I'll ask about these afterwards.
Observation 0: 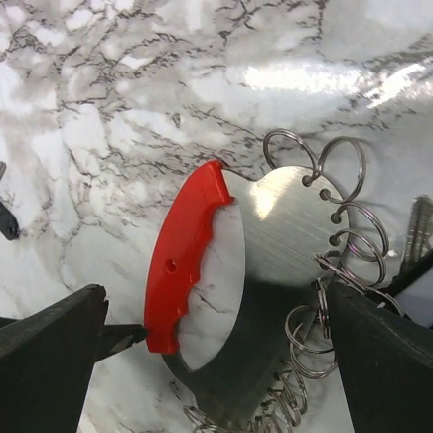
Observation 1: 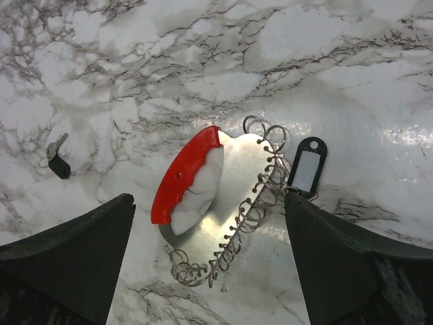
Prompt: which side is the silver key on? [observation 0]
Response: right

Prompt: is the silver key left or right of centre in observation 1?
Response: left

